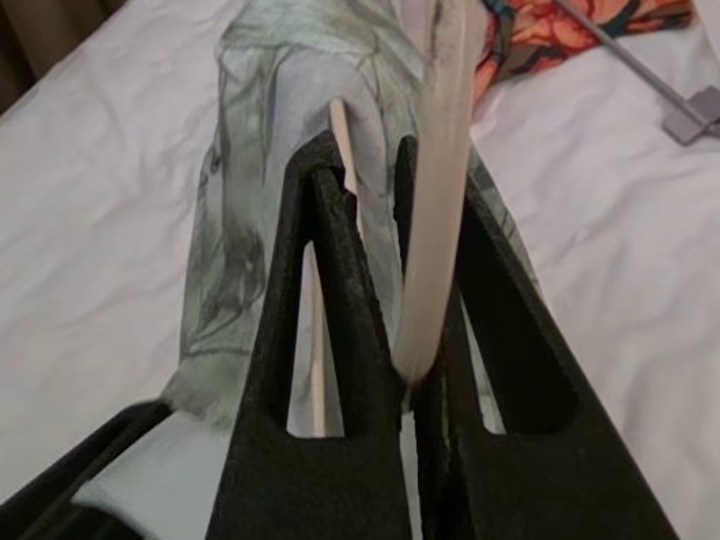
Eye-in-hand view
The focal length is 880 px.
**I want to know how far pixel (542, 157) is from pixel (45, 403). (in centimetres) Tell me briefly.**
Straight-line distance, pixel (542, 157) to pixel (45, 403): 42.8 cm.

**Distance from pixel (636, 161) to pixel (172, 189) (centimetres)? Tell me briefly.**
The distance of pixel (172, 189) from pixel (636, 161) is about 38.4 cm.

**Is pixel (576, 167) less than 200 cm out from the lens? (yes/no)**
yes

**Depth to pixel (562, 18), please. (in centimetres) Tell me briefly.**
Looking through the camera, pixel (562, 18) is about 77.8 cm away.

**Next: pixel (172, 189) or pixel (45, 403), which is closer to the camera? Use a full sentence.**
When pixel (172, 189) and pixel (45, 403) are compared by distance to the camera, the closer is pixel (45, 403).

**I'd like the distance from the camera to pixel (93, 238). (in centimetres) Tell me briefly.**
Pixel (93, 238) sits 72.4 cm from the camera.

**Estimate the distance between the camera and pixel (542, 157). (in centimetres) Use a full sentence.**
From where the picture was taken, pixel (542, 157) is about 70.9 cm away.

